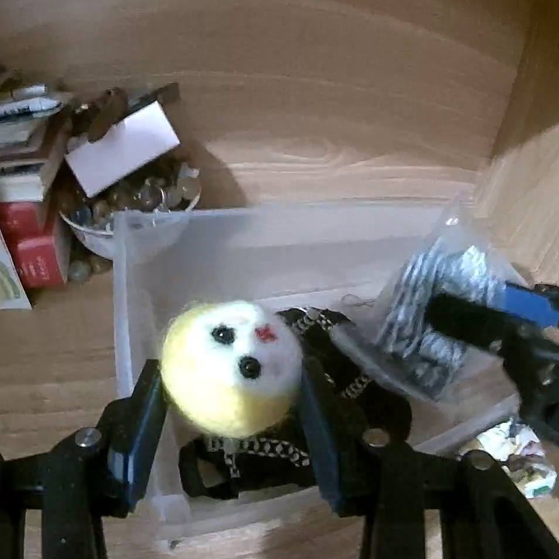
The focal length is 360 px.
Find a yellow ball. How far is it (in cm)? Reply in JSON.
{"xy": [229, 361], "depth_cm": 10.3}
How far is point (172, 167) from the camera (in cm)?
26.1
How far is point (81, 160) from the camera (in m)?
0.209
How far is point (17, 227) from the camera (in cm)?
19.0
